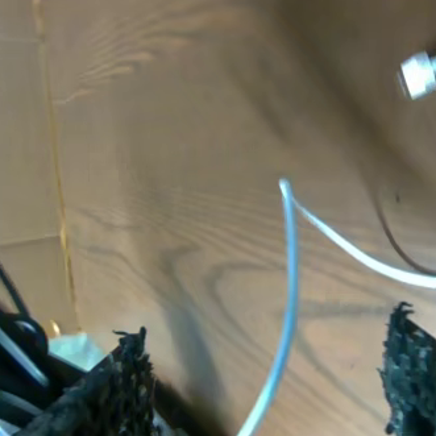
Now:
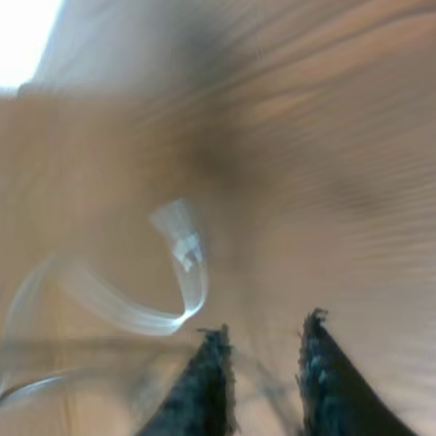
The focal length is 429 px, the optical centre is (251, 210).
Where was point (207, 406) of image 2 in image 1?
on the gripper
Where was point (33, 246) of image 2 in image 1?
[42, 117]
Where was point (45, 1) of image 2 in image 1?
out of view
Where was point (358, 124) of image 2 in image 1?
out of view
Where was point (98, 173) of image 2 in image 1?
[128, 26]
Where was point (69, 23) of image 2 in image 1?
out of view
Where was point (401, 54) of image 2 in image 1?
out of view
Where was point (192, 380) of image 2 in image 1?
on the gripper
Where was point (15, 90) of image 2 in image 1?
out of view
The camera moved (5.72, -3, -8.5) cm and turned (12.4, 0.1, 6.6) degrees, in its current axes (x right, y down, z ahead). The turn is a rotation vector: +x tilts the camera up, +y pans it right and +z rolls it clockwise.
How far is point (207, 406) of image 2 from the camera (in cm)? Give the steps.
In image 1: it moves with the camera, so can't triangulate
Depth ≈ 6.8 cm
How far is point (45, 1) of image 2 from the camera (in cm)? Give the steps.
In image 1: out of view, so can't triangulate
Depth ≈ 67.6 cm
